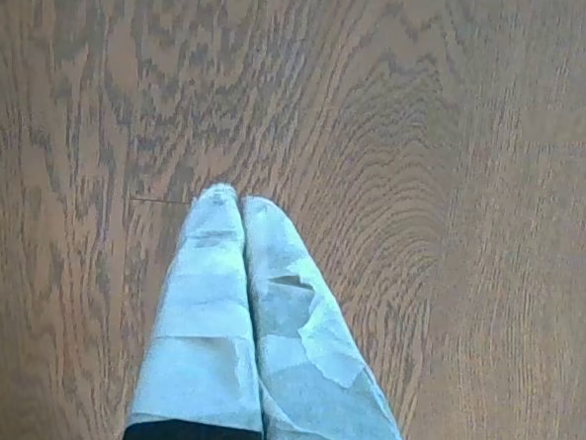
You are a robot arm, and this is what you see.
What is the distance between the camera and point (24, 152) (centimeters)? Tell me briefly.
From the lens, point (24, 152) is about 50.4 centimeters away.
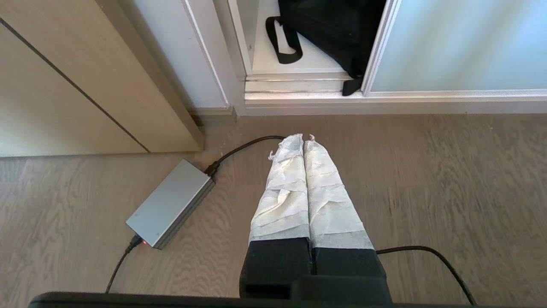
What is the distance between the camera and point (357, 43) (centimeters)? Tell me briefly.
From the lens, point (357, 43) is about 75.9 centimeters away.
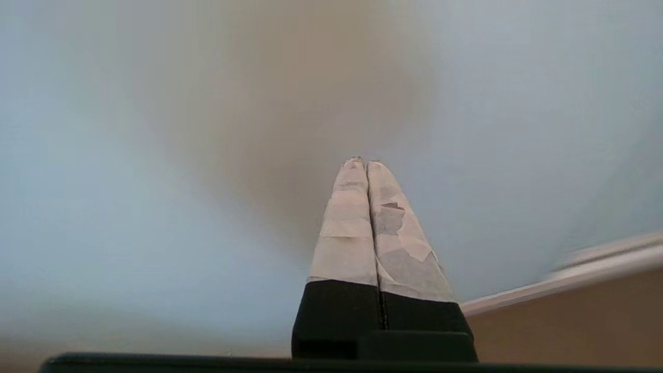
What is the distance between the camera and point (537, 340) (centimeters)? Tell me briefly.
From the lens, point (537, 340) is about 76.3 centimeters away.
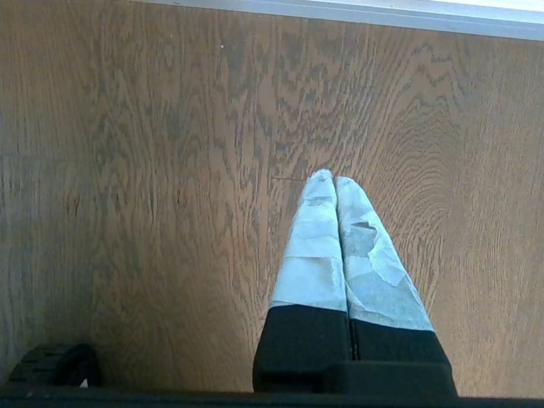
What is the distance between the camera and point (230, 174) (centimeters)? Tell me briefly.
From the lens, point (230, 174) is about 54.6 centimeters away.
